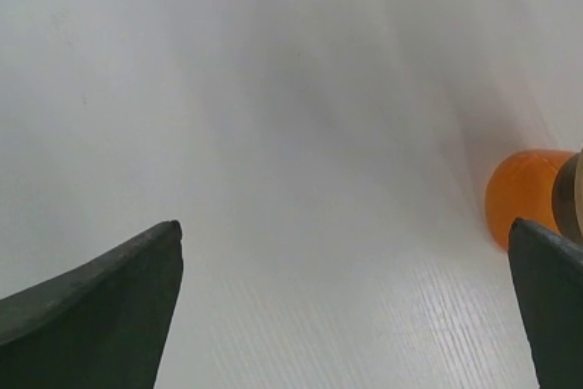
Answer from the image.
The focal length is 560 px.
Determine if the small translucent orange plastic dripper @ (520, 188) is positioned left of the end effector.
Nope.
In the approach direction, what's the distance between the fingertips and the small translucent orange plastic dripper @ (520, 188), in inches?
6.1 in.
